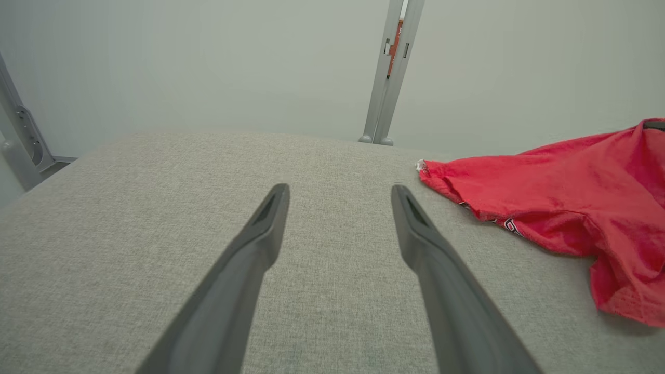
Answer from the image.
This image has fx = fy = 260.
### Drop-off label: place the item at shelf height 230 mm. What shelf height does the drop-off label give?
The label gives a shelf height of 230 mm.

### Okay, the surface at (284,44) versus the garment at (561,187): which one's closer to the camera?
garment at (561,187)

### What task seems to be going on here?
Probably handling or folding cloth

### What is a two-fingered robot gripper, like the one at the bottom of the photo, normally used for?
It is used for grasping and moving objects.

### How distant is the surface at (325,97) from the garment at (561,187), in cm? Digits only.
56.4

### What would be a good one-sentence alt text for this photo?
A two-fingered gripper hovers over a grey fabric-like surface with a crumpled red cloth item on the right.

